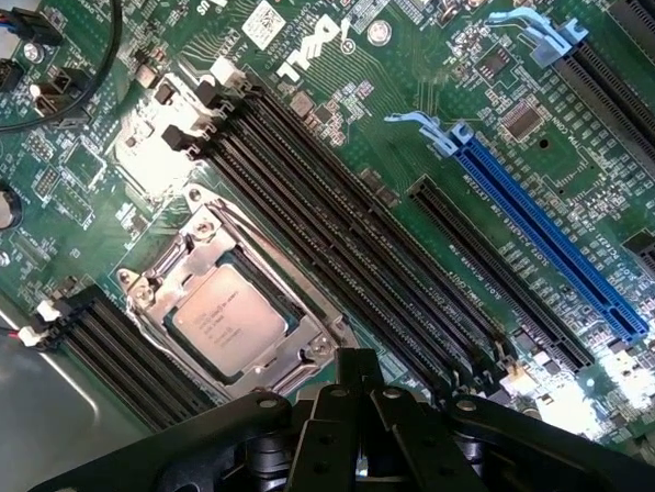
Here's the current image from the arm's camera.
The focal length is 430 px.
[INFO] pixel [574, 252] camera distance: 0.144 m
[INFO] farther from camera (pixel [29, 153] vs pixel [573, 219]): pixel [29, 153]
[INFO] pixel [338, 333] distance from pixel [253, 202]: 0.064 m
